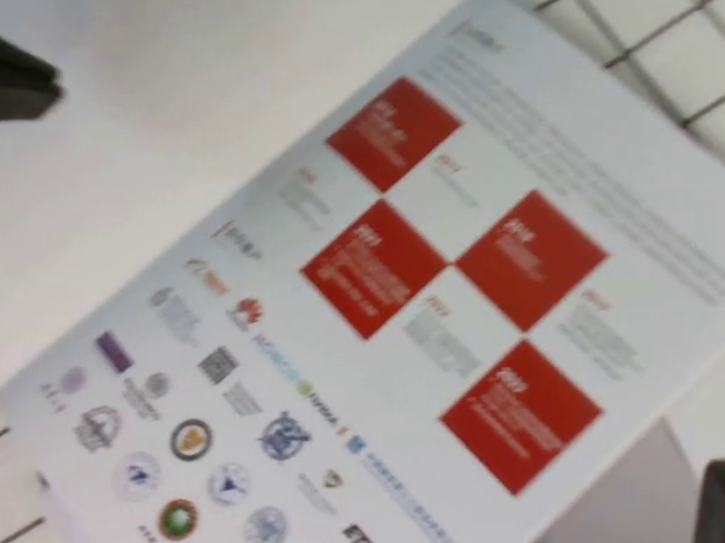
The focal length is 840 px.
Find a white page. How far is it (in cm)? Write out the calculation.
Location: (464, 406)
Edges: (268, 169), (558, 515)
Apparent size = sqrt((558 - 268)^2 + (515 - 169)^2) = 451 px
Physical size: about 20.1 cm
Distance = focal length * physical size / apparent size = 840 * 20.1 / 451 = 37.4 cm
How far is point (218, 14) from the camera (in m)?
0.440
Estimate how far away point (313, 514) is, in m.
0.342
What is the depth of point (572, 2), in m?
0.415
